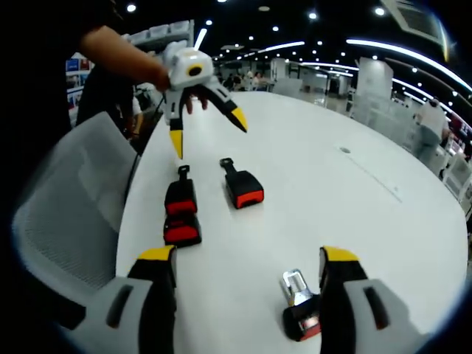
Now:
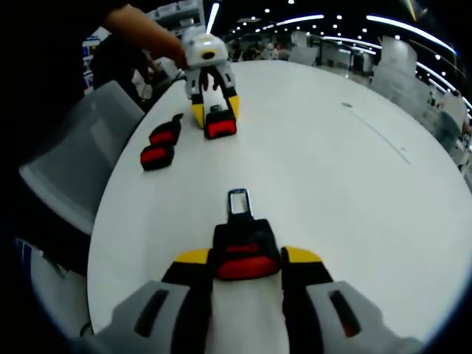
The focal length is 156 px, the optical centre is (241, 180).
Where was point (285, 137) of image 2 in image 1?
[299, 196]
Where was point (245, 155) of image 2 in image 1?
[269, 221]
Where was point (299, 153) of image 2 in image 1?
[315, 213]
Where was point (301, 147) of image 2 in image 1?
[315, 206]
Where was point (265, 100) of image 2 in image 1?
[267, 148]
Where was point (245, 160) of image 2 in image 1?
[270, 227]
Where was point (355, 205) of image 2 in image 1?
[364, 253]
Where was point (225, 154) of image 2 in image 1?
[248, 221]
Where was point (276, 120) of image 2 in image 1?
[286, 175]
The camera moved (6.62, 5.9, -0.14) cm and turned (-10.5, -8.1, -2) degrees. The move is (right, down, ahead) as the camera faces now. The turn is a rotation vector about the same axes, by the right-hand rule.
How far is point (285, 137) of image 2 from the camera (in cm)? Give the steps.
Same point in image 1: (299, 196)
Lens distortion: small
With the camera's turn undone = (299, 196) rotated by (10.5, 8.1, 2) degrees = (325, 170)
Disparity in x = 325 - 285 = 40 px
Pixels from centre = 325 - 241 = 84 px
Depth = (focal length · move right - pixels from centre · move ahead) / disparity = (156 · 6.62 - 84 · (-0.14)) / 40 = (1032.72 - (-11.76)) / 40 = 1044.48 / 40 = 26.1 cm
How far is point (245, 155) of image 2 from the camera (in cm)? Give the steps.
Same point in image 1: (269, 221)
Lens distortion: small
With the camera's turn undone = (269, 221) rotated by (10.5, 8.1, 2) degrees = (290, 194)
Disparity in x = 290 - 245 = 45 px
Pixels from centre = 290 - 241 = 49 px
Depth = (focal length · move right - pixels from centre · move ahead) / disparity = (156 · 6.62 - 49 · (-0.14)) / 45 = (1032.72 - (-6.86)) / 45 = 1039.58 / 45 = 23.1 cm
